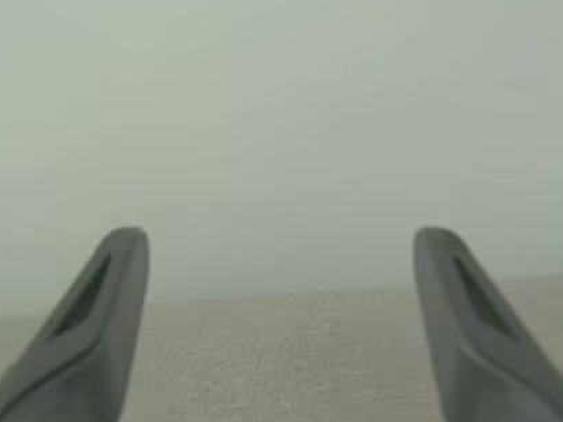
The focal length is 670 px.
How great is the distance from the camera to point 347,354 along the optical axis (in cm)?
40.5

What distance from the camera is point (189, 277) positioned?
2.312 ft

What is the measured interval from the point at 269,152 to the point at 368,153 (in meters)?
0.093

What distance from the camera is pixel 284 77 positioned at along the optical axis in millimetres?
608

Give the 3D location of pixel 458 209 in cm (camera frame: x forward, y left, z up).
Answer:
(63.4, -16.7, 0.2)

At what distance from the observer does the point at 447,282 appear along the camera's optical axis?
0.091m

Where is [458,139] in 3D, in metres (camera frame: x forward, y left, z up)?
(0.608, -0.161, 0.065)

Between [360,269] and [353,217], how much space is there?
57mm

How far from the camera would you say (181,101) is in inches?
24.83

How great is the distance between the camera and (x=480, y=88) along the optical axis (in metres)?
0.588

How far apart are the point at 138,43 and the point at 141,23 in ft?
0.058

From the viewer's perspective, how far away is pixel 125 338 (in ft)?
0.305

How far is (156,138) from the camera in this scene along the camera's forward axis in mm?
649

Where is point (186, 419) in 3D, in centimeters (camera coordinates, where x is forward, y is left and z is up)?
(37.0, 5.3, -11.6)

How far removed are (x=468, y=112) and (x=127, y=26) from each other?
0.319 m

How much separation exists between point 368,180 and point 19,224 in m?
0.373

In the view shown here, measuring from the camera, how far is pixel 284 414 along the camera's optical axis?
36.1 centimetres
